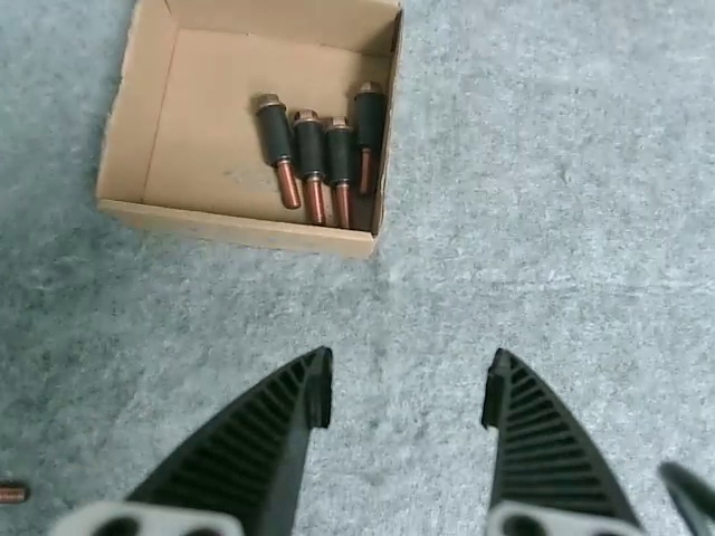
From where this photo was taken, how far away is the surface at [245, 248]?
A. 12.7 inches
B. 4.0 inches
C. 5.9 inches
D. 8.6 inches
A

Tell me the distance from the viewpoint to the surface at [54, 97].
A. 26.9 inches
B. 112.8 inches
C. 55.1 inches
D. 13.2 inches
D

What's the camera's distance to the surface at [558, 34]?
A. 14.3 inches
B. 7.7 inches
A

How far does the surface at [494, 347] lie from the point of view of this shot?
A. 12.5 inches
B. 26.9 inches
A

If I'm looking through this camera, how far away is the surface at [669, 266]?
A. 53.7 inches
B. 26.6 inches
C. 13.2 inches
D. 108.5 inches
C

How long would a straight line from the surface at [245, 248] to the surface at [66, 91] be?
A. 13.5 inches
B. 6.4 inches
B

